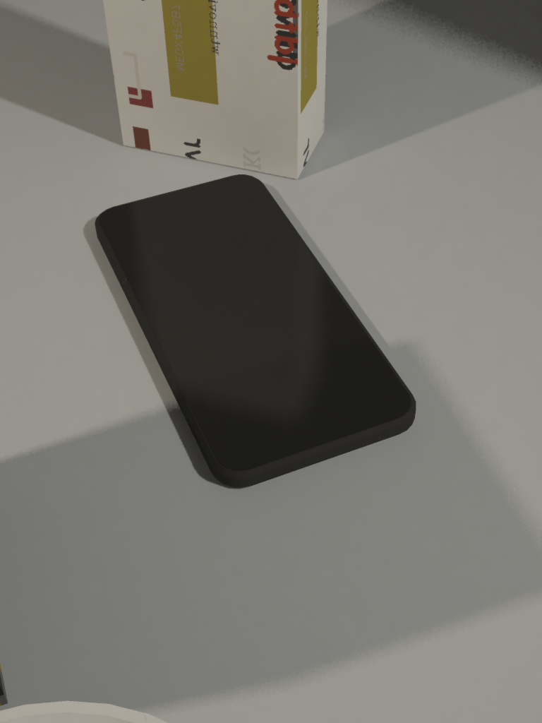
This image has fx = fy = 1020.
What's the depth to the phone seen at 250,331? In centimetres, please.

approx. 37.6 cm

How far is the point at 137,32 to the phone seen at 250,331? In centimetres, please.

approx. 14.6 cm

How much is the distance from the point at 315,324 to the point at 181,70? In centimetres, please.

approx. 13.5 cm

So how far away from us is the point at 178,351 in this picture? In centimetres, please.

approx. 36.9 cm

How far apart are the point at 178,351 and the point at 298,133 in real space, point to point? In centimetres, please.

approx. 12.5 cm

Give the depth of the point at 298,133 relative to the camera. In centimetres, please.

approx. 43.8 cm

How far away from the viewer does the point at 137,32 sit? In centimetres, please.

approx. 42.8 cm

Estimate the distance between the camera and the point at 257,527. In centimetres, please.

approx. 32.5 cm

